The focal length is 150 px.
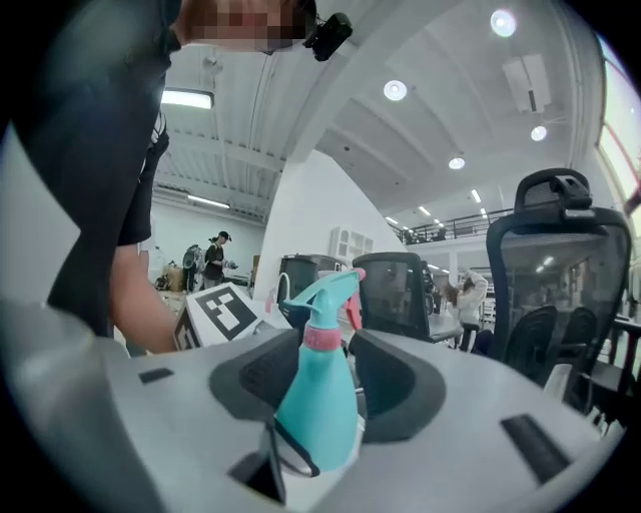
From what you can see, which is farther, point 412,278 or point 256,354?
point 412,278

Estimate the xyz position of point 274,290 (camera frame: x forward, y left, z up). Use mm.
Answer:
(1196, 429, -283)

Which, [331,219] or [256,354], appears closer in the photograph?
[256,354]

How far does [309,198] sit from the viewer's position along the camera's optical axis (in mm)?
2767

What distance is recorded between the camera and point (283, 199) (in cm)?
180.5

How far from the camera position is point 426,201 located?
15.688ft

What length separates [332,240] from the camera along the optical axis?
9.729 ft

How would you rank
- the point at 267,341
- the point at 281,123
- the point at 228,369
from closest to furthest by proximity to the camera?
the point at 228,369 < the point at 267,341 < the point at 281,123

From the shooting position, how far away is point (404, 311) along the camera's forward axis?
1.960 feet

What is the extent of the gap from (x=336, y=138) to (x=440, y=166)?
3562 mm

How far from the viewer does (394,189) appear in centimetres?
538.2

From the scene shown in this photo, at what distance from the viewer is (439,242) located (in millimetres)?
4511

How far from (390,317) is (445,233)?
562.4 cm

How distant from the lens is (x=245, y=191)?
3.420 metres

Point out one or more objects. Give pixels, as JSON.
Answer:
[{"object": "strip light", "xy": [188, 98]}]

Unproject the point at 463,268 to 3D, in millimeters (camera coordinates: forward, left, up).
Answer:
(3763, -4245, -379)

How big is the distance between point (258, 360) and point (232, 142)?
2896mm

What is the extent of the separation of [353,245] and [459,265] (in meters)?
3.856
